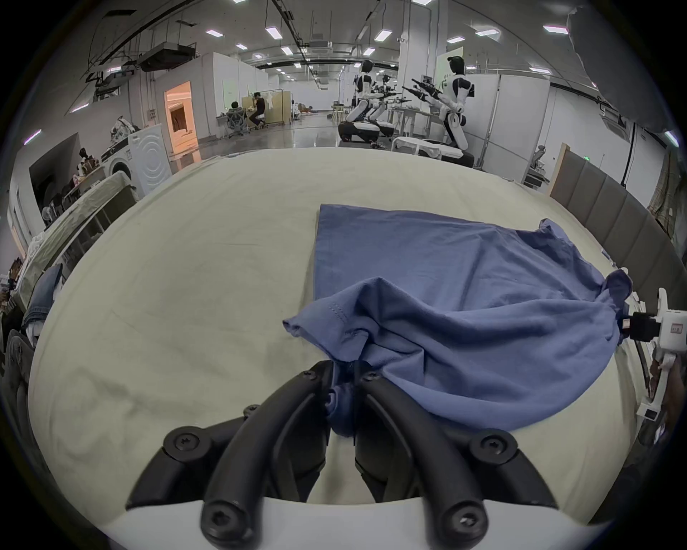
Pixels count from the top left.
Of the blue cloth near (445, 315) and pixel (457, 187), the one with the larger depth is pixel (457, 187).
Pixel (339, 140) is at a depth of 3.380 m.
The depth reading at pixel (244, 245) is 0.240 m.
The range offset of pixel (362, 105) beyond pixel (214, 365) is 2.527 m.
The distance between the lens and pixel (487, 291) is 0.183 m.
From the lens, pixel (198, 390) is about 0.116 m away.
